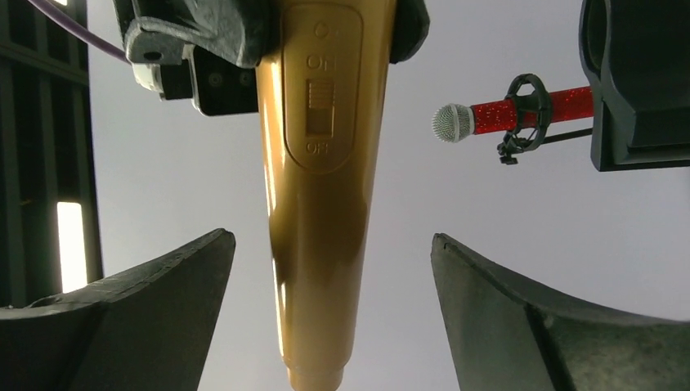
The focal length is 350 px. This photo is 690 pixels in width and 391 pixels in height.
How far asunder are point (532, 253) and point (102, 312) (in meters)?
0.691

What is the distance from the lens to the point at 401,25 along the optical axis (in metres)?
0.086

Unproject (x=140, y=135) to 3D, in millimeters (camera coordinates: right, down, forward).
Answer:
(-476, -140, 815)

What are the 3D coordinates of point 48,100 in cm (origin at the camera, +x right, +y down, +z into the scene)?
(-144.4, -46.4, 170.1)

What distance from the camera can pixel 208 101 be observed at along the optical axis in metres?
0.206

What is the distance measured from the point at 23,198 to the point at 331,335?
6.754 feet

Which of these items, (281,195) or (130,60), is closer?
(281,195)

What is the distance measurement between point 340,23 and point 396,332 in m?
0.690

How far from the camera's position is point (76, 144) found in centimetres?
182.8

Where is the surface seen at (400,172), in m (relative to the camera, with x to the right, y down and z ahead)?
(0.109, -0.046, 0.699)

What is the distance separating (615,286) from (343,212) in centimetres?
70.2

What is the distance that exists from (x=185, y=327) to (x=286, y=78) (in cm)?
7.9

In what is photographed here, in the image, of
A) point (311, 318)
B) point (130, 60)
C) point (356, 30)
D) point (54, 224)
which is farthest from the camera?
point (54, 224)

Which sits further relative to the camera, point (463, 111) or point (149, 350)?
point (463, 111)

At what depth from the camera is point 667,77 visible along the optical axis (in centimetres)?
15.1

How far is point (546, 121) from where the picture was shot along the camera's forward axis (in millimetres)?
409

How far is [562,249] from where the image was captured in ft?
2.048

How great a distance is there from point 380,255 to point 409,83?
0.346 meters

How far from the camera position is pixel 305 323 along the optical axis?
121 millimetres

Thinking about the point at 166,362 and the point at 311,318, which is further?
the point at 311,318

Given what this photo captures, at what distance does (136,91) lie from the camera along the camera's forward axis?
0.822 m

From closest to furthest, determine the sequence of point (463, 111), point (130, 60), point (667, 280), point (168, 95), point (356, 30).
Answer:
1. point (356, 30)
2. point (130, 60)
3. point (168, 95)
4. point (463, 111)
5. point (667, 280)

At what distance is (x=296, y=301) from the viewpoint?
0.116m
